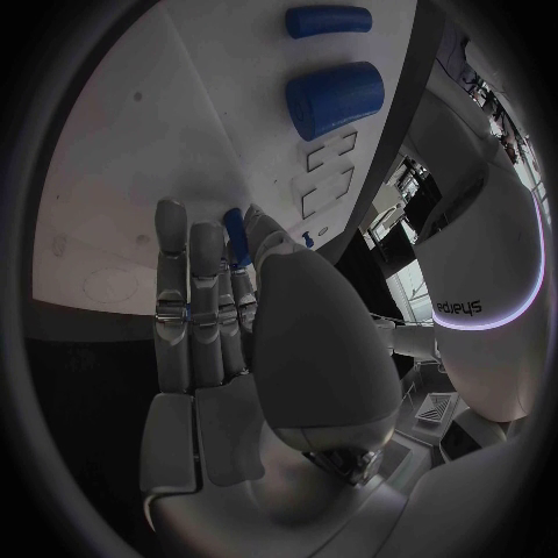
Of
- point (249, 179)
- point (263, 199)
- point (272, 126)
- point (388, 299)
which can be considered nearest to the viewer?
point (272, 126)

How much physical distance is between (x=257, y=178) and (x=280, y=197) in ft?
0.134

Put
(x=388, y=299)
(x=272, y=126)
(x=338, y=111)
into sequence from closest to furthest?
(x=338, y=111)
(x=272, y=126)
(x=388, y=299)

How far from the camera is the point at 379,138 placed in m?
0.140

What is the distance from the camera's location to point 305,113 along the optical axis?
0.223 ft

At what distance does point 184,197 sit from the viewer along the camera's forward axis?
8.7cm

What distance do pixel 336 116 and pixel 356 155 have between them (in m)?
0.111

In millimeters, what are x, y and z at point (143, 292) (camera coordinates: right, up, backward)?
(-162, -14, -153)

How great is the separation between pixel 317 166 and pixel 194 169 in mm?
104

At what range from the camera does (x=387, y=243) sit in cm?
136.6

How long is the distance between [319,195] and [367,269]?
4.873 feet

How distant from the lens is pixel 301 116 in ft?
0.238

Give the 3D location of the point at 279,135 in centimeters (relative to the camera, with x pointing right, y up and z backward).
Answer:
(0.4, 8.6, -9.9)

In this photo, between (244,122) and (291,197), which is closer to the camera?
(244,122)

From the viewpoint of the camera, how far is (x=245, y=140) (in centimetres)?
9.1

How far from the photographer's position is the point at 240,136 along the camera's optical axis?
8.7cm

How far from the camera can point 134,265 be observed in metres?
0.116

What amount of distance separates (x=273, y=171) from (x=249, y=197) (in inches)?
1.21

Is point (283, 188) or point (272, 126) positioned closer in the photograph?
point (272, 126)

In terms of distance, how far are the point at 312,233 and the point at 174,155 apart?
0.752ft

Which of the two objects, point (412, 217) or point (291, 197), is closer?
point (291, 197)

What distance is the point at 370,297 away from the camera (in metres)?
1.317

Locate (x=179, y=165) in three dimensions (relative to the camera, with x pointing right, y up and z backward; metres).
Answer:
(-0.053, 0.051, -0.069)
